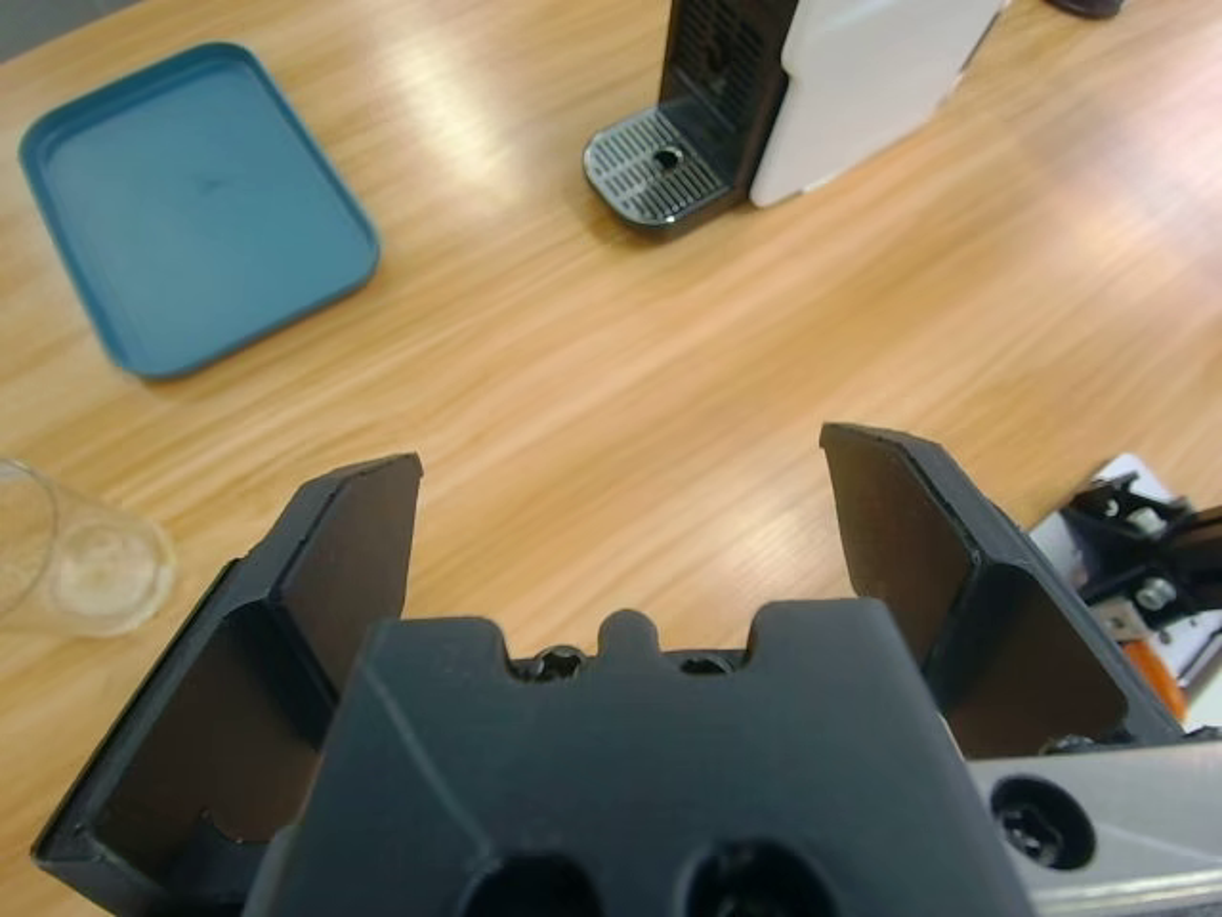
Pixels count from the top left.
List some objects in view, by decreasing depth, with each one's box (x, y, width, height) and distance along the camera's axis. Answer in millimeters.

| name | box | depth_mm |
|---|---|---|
| blue tray | [21, 44, 357, 332] | 365 |
| clear glass cup | [0, 458, 176, 178] | 244 |

